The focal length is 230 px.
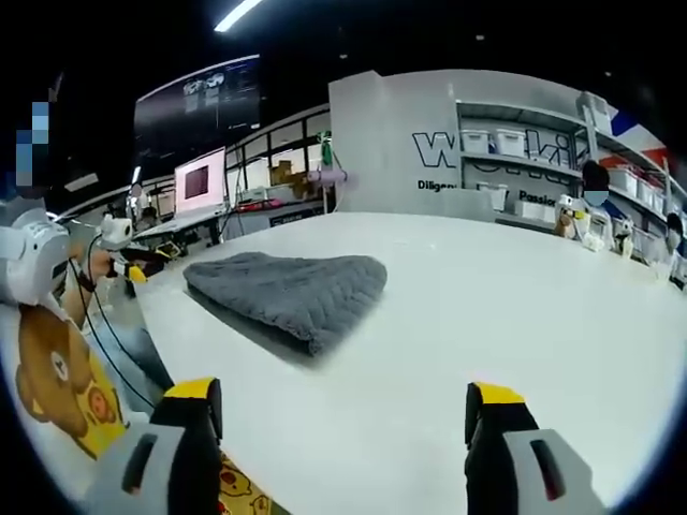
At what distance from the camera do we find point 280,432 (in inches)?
5.38

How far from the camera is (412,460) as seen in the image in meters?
0.109

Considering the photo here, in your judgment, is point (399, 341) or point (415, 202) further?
point (415, 202)

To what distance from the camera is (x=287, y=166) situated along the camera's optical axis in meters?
2.832

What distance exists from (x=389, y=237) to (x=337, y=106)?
2.912m

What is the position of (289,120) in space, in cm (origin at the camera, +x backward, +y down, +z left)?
(-355.1, -300.4, 108.6)

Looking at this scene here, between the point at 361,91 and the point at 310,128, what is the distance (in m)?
1.443

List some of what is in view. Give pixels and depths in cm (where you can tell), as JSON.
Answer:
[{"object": "person", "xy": [44, 323]}, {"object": "monitor", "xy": [199, 182], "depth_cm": 71.6}]

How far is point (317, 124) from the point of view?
11.039ft

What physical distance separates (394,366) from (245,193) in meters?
3.187

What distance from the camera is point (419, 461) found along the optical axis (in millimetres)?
107

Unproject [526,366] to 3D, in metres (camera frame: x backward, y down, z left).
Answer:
(-0.163, 0.094, -0.186)

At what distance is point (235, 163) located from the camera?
4702 millimetres

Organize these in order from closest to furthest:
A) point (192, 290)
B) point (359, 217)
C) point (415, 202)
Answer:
point (192, 290) → point (359, 217) → point (415, 202)

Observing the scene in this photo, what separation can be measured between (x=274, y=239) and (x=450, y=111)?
2.661m

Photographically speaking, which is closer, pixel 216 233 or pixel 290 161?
pixel 216 233

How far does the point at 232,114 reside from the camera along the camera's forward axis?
595 millimetres

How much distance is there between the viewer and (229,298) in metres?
0.289
